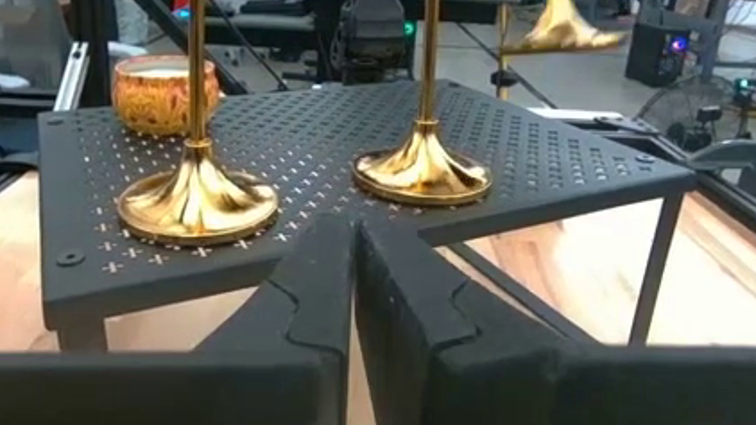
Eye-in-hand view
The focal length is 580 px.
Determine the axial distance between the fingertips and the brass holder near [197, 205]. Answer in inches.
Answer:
about 4 in
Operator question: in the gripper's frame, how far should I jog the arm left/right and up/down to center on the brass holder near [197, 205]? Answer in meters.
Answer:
0.05 m left, 0.05 m down
